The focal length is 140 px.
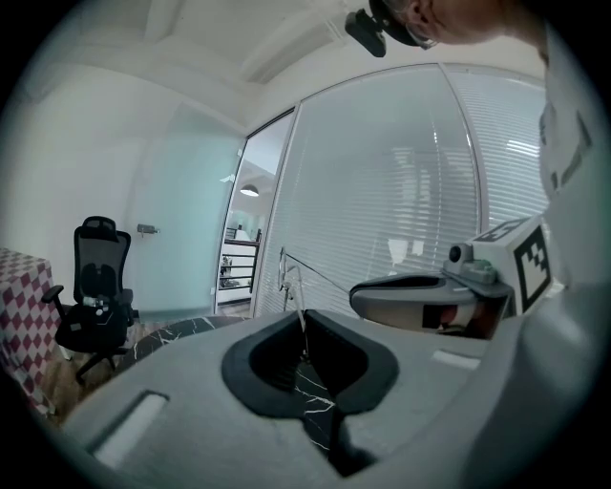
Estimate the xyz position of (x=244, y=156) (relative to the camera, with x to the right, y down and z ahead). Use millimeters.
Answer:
(-811, -1152, 1692)

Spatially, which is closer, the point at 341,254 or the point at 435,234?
the point at 435,234

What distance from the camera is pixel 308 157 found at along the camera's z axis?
33.54 inches

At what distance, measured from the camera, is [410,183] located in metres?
0.496

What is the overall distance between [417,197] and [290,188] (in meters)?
0.720

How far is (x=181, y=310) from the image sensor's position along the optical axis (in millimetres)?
1330

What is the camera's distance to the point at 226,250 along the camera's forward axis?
2060 mm

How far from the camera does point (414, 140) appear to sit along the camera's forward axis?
47.6 cm

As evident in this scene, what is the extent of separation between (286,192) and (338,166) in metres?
0.379

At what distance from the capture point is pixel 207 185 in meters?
1.407

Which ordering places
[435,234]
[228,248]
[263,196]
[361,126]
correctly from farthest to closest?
[263,196]
[228,248]
[361,126]
[435,234]

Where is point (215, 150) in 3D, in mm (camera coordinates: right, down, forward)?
(-1056, -1074, 1366)

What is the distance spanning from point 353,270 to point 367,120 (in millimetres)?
806

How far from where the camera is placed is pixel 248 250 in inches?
91.80

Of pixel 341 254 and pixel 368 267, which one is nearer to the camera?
pixel 368 267

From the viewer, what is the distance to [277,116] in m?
1.197

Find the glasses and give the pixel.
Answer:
(285, 275)

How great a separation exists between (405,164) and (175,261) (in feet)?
6.784
